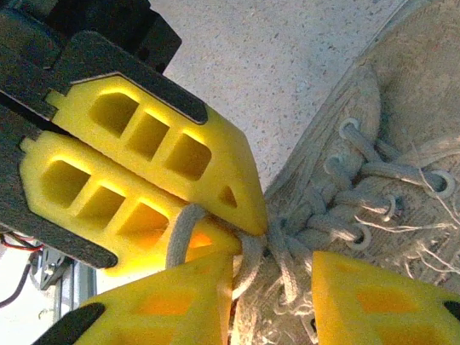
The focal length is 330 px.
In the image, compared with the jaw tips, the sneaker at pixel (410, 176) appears higher.
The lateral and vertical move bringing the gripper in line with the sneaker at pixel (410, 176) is 1.7 inches to the right and 0.7 inches up.
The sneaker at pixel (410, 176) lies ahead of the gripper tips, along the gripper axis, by 0.8 inches.
